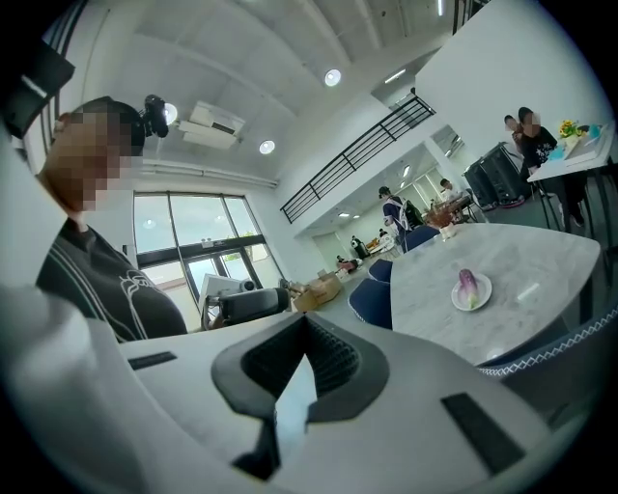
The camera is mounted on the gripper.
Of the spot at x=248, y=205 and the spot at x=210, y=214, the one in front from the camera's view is the spot at x=210, y=214.
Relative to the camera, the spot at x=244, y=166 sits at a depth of 496 cm.
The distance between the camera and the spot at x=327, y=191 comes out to 479 cm.
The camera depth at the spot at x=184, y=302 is 246 cm.
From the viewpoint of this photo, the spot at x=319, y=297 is 405 cm away.
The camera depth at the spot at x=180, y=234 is 294 cm.
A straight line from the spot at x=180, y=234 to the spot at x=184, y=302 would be 164 cm long.
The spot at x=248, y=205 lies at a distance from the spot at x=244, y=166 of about 154 cm.
